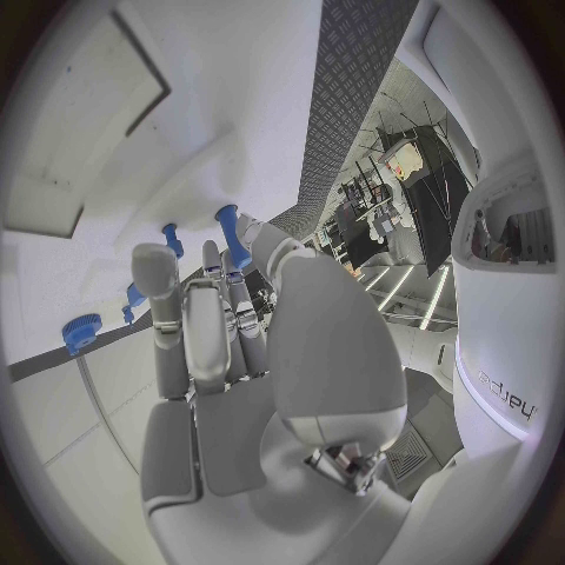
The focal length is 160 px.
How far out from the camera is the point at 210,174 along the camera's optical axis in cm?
8.9

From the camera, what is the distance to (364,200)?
7.974 ft

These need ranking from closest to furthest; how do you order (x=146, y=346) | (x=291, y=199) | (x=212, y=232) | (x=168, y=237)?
1. (x=168, y=237)
2. (x=212, y=232)
3. (x=291, y=199)
4. (x=146, y=346)

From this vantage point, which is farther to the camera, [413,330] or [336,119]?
[413,330]

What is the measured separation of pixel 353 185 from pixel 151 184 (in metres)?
3.112

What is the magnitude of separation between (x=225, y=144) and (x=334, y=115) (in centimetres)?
9.1

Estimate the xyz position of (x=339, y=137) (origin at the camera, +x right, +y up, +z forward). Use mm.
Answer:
(62, 115, 125)

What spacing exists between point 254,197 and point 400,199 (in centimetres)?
307.1

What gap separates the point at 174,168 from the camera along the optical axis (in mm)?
67

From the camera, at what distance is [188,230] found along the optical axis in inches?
4.97

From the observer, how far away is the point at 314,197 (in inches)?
10.05

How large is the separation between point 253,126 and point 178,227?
86 millimetres

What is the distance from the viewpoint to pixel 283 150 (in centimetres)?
11.1

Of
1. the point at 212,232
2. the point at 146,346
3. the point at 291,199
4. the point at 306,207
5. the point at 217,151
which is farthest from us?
the point at 146,346

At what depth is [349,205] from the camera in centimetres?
233.5

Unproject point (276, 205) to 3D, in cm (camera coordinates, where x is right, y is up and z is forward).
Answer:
(-0.2, 8.1, 20.0)

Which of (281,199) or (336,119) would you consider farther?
(281,199)

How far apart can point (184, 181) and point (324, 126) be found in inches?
4.53

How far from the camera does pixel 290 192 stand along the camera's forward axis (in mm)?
190

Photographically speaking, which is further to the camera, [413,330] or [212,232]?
[413,330]

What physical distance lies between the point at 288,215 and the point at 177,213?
0.209 meters

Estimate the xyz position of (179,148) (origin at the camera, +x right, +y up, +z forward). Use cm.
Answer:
(-5.0, 5.4, 6.0)

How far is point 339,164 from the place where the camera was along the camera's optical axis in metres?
0.182
